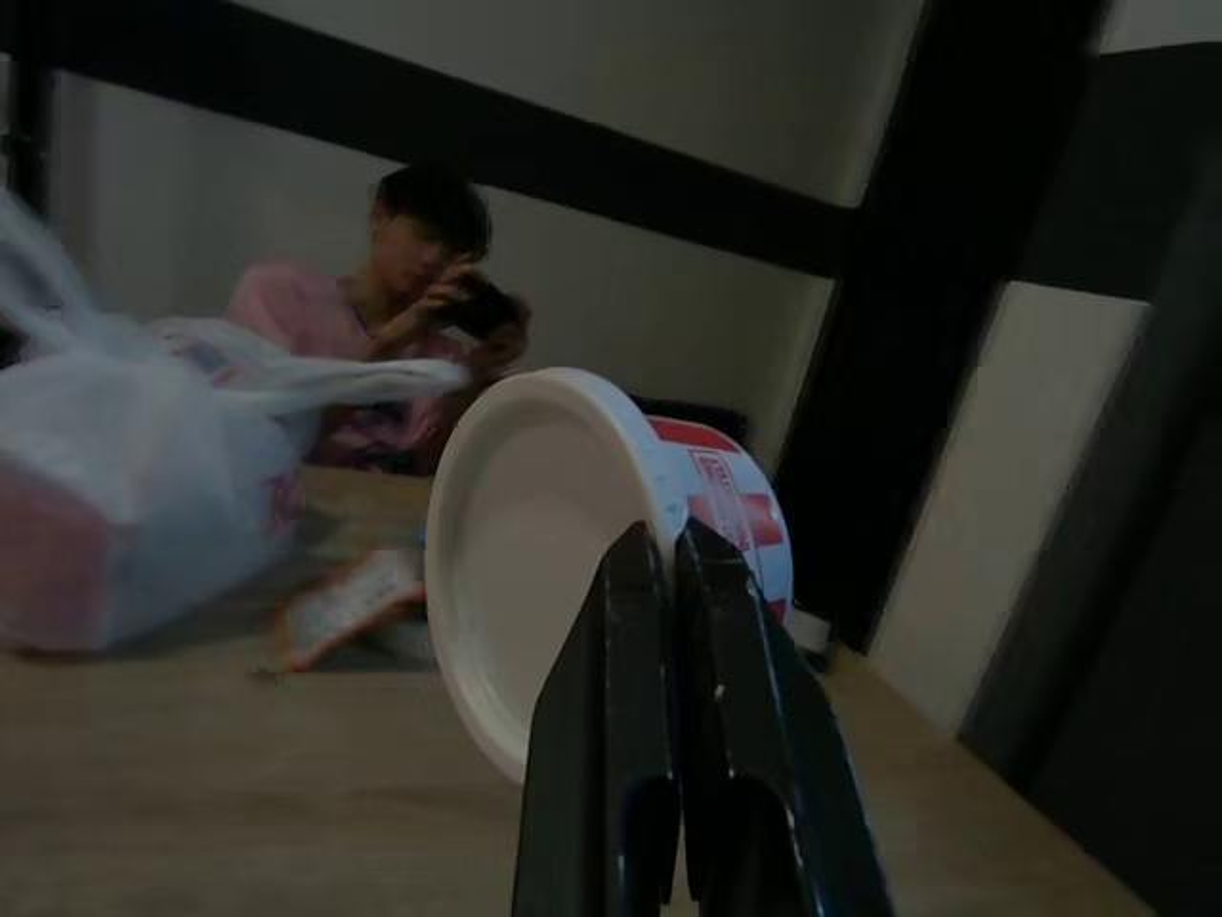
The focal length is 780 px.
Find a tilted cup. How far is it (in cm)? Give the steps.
Location: (506, 554)
Endpoints: (432, 629), (737, 444)
Span in pixels = √((737 - 432)² + (629 - 444)²) = 357 px
Physical span ≈ 7.1 cm
Depth = focal length · physical span / span in pixels = 780 · 7.1 / 357 = 15.5 cm
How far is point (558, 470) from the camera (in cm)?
13.4
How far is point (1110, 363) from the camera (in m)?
0.698
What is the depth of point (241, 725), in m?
0.355
